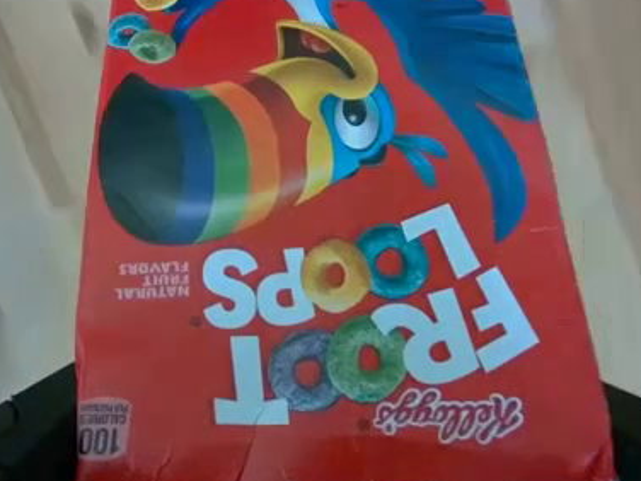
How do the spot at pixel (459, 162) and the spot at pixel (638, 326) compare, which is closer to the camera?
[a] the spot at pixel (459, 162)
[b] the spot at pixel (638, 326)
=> [a] the spot at pixel (459, 162)
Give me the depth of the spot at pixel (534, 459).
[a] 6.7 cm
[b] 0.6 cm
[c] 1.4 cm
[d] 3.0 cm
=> [a] 6.7 cm
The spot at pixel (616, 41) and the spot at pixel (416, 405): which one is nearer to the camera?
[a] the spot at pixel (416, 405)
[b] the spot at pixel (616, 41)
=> [a] the spot at pixel (416, 405)
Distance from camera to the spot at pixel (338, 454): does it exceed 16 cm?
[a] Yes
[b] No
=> [b] No
